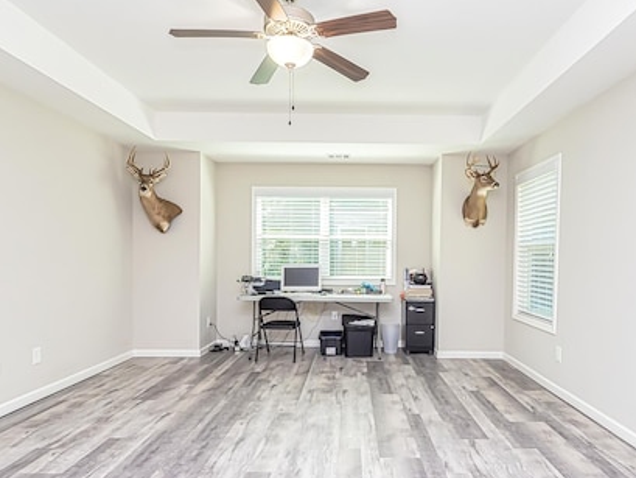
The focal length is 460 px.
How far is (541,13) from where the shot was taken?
2.82 meters

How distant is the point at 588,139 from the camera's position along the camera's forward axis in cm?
345

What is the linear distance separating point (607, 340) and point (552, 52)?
203 cm

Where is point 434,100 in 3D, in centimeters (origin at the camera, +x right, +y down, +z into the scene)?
(112, -130, 440)

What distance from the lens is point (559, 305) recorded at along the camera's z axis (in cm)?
382

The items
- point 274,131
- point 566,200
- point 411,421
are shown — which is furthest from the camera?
point 274,131

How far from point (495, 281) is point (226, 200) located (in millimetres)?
3532

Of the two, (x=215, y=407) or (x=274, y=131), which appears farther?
(x=274, y=131)

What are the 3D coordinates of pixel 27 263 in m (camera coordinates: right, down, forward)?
(-2.25, 0.21, 3.84)

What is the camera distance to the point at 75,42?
11.8 feet

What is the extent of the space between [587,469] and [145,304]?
4.77 m

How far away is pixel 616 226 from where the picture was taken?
9.87ft

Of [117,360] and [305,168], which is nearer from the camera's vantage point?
[117,360]

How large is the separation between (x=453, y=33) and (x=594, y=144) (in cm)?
136

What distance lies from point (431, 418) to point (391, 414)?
11.8 inches

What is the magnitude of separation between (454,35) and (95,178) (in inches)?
143

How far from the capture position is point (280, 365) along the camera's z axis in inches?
199

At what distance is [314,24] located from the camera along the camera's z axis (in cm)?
263

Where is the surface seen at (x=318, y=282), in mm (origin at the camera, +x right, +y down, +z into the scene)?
(18, 560, 5840)

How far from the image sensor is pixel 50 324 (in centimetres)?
408

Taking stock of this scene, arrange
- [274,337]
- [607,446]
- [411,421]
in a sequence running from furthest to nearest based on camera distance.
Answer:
1. [274,337]
2. [411,421]
3. [607,446]

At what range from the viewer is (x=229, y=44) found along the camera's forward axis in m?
3.42

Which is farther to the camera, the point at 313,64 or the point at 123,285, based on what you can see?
the point at 123,285
